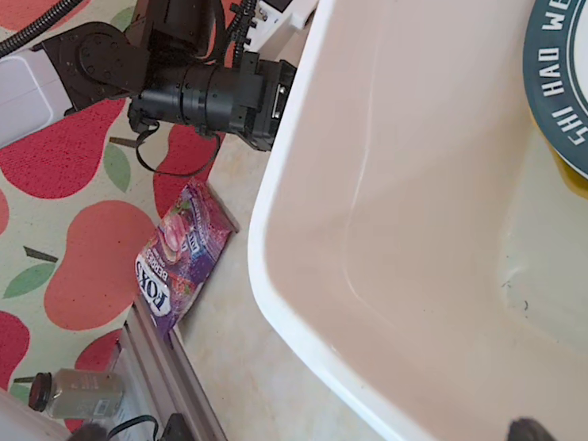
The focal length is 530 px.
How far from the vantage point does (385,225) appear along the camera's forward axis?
0.29 meters

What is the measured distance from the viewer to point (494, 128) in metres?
0.33

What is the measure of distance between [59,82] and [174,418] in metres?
0.37

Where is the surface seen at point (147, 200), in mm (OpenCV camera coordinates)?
(-203, -31, 752)

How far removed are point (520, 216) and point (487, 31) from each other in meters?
0.12

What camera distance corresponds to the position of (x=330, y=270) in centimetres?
26.6

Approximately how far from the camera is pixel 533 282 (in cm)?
33.2

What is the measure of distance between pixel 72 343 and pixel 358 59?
2.191 ft

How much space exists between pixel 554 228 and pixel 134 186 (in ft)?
1.83

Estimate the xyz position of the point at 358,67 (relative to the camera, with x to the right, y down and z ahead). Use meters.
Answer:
(0.033, -0.074, 0.263)

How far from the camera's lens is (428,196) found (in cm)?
30.4

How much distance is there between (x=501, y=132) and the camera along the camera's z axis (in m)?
0.33

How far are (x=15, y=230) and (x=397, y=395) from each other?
630 millimetres

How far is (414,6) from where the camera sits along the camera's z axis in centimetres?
27.3

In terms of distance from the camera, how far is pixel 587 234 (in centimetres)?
31.1

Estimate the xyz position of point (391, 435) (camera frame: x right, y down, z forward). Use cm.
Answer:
(3.1, 6.1, 17.6)

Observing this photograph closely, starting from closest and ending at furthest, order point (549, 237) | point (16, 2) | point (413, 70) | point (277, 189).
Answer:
point (277, 189), point (413, 70), point (549, 237), point (16, 2)

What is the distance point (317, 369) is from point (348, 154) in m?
0.10

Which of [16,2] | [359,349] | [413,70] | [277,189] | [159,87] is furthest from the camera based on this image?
[16,2]

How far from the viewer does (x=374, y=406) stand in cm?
18.3

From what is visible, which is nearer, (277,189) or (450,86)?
(277,189)

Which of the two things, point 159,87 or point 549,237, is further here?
point 159,87
